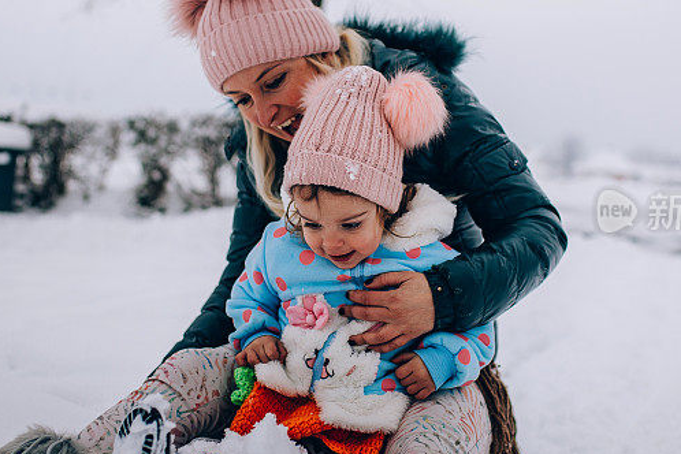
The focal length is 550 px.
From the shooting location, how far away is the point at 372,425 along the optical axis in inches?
54.7

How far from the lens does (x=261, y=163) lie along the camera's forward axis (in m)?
1.97

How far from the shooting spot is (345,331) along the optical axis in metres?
1.46

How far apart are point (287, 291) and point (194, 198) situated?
239 inches

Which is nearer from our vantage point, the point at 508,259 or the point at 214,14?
the point at 508,259

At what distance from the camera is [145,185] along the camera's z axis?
23.5ft

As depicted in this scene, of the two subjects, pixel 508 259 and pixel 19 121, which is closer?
pixel 508 259

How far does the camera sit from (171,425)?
50.0 inches

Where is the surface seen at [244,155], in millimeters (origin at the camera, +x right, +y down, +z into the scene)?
(-370, -278, 2137)

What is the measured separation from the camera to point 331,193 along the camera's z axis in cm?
143

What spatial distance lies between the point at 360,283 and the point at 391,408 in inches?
12.8

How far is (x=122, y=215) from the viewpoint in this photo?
7.18 m

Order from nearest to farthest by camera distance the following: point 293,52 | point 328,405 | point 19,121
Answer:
point 328,405, point 293,52, point 19,121

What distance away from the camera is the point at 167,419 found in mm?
1393

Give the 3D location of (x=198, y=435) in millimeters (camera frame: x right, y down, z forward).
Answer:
(-379, 559, 1516)

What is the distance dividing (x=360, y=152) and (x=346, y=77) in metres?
0.27

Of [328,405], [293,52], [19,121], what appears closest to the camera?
[328,405]

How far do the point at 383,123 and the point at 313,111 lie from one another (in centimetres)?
19

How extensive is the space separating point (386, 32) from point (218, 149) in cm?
555

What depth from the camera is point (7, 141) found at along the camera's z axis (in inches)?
252

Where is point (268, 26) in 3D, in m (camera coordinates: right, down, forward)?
(-0.23, -0.64, 1.75)

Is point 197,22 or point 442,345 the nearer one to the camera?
point 442,345

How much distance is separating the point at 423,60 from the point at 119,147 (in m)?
6.19
